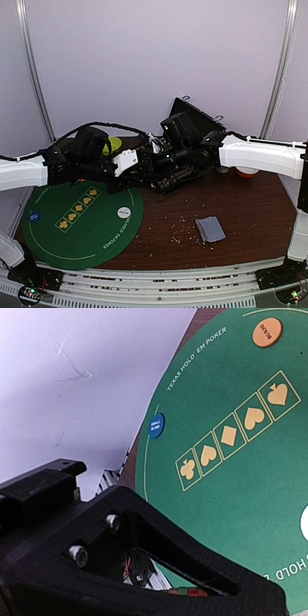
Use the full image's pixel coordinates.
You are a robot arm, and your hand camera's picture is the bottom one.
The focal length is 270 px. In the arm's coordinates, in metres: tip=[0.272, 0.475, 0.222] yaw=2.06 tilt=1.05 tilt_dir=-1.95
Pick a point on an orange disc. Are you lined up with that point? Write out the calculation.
Orange disc: pixel (267, 331)
Going straight down, the gripper lands at: (189, 614)
Error right in the picture ~ -0.036 m (measured parallel to the ground, though from here the point appears right of the landing spot)
Error up in the picture ~ 0.311 m
Picture right, in the arm's axes = (cos(yaw), sin(yaw)) = (cos(2.06), sin(2.06)) = (-0.470, 0.883)
Picture up, in the arm's axes = (-sin(yaw), cos(yaw)) = (-0.883, -0.470)
Move = error right * picture right + error up * picture up = -0.036 * (-0.470, 0.883) + 0.311 * (-0.883, -0.470) = (-0.258, -0.178) m
Goal = tip + move = (0.272, 0.475) + (-0.258, -0.178) = (0.014, 0.297) m
Distance to move = sqrt((-0.258)**2 + (-0.178)**2) = 0.313 m
Lined up (within 0.02 m)? 0.313 >= 0.02, so no
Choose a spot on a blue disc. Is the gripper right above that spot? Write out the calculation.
Blue disc: pixel (155, 425)
Going straight down, the gripper lands at: (189, 614)
Error right in the picture ~ -0.303 m
Error up in the picture ~ 0.265 m
Picture right, in the arm's axes = (cos(yaw), sin(yaw)) = (cos(2.06), sin(2.06)) = (-0.470, 0.883)
Picture up, in the arm's axes = (-sin(yaw), cos(yaw)) = (-0.883, -0.470)
Move = error right * picture right + error up * picture up = -0.303 * (-0.470, 0.883) + 0.265 * (-0.883, -0.470) = (-0.092, -0.392) m
Goal = tip + move = (0.272, 0.475) + (-0.092, -0.392) = (0.180, 0.083) m
Distance to move = sqrt((-0.092)**2 + (-0.392)**2) = 0.403 m
Lined up (within 0.02 m)? 0.403 >= 0.02, so no
